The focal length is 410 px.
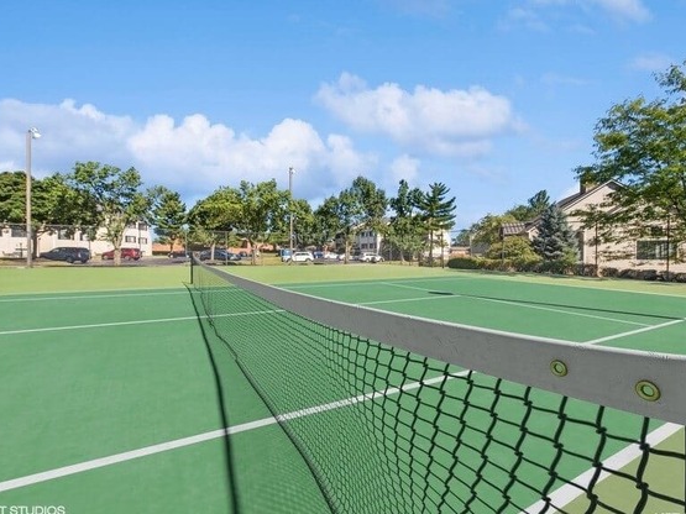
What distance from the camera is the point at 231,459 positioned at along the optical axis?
3.11 m

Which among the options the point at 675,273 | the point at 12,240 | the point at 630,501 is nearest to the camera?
the point at 630,501

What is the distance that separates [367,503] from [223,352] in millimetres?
4351

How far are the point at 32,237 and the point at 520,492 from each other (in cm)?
3069

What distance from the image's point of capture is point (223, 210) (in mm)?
34183

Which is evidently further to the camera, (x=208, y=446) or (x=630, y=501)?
(x=208, y=446)

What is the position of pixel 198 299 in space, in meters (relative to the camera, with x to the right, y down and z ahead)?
(-4.19, 1.24, 12.21)

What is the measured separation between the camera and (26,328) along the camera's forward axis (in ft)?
26.4

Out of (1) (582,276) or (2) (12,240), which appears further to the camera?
(2) (12,240)

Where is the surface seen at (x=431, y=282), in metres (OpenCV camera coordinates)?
(4.05, 1.15, 18.60)

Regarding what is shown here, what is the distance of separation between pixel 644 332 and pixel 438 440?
645 cm

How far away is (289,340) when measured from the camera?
6143 mm

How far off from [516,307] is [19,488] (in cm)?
1045

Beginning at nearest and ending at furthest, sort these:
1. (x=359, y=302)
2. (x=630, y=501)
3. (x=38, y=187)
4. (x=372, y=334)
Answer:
1. (x=372, y=334)
2. (x=630, y=501)
3. (x=359, y=302)
4. (x=38, y=187)

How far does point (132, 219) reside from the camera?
99.2 ft

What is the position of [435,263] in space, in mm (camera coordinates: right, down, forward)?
(8308, 616, 36594)

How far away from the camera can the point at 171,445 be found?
334 cm

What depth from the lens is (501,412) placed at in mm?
3970

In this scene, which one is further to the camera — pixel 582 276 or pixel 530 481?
pixel 582 276

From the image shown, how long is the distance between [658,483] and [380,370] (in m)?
3.18

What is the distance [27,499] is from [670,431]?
4.72m

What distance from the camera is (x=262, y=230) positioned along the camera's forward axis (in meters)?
34.0

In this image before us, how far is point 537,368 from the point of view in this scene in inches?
42.9
